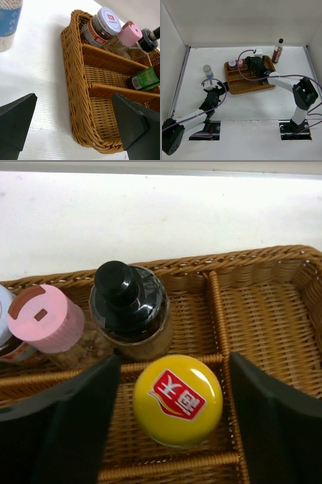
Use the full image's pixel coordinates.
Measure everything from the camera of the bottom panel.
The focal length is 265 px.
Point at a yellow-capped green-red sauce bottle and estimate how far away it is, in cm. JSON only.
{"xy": [178, 401], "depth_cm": 9.4}
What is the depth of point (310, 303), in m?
0.292
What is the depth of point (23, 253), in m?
0.350
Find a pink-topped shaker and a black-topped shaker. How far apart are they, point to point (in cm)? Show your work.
Pink-topped shaker: at (43, 323), depth ≈ 19.2 cm
Black-topped shaker: at (127, 306), depth ≈ 18.2 cm
Gap in the image plane ≈ 6.5 cm
Depth gap = 19.2 - 18.2 = 1.0 cm
Total distance = √(gap in the image plane² + depth gap²) = √(6.5² + 1.0²) = 6.6 cm
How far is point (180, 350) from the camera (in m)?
0.293
